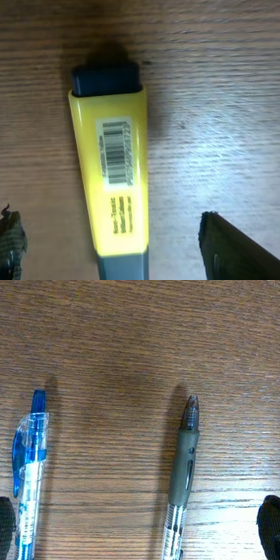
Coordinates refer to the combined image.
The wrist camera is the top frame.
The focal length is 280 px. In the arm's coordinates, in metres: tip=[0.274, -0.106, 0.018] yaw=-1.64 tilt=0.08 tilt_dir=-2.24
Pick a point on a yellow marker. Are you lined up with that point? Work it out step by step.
Yellow marker: at (116, 184)
Where the gripper would land: (111, 196)
Gap right in the image ≈ 0.003 m
Gap up in the image ≈ 0.005 m
Image right, in the arm's axes = (cos(yaw), sin(yaw)) = (cos(-1.64), sin(-1.64)) = (-0.069, -0.998)
Image up, in the arm's axes = (-sin(yaw), cos(yaw)) = (0.998, -0.069)
Move = gap right × image right + gap up × image up = 0.003 × (-0.069, -0.998) + 0.005 × (0.998, -0.069) = (0.005, -0.003) m
Target = tip + move = (0.274, -0.106) + (0.005, -0.003) = (0.279, -0.109) m
Length of the move = √(0.005² + (-0.003)²) = 0.006 m
Lined up (within 0.02 m)? 0.006 < 0.02, so yes
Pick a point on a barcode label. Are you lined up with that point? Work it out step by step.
Barcode label: at (117, 152)
Where the gripper would land: (111, 196)
Gap right in the image ≈ 0.003 m
Gap up in the image ≈ 0.020 m
Image right, in the arm's axes = (cos(yaw), sin(yaw)) = (cos(-1.64), sin(-1.64)) = (-0.069, -0.998)
Image up, in the arm's axes = (-sin(yaw), cos(yaw)) = (0.998, -0.069)
Move = gap right × image right + gap up × image up = 0.003 × (-0.069, -0.998) + 0.020 × (0.998, -0.069) = (0.020, -0.004) m
Target = tip + move = (0.274, -0.106) + (0.020, -0.004) = (0.294, -0.110) m
Length of the move = √(0.020² + (-0.004)²) = 0.02040 m
Lined up (within 0.02 m)? 0.02040 ≥ 0.02, so no
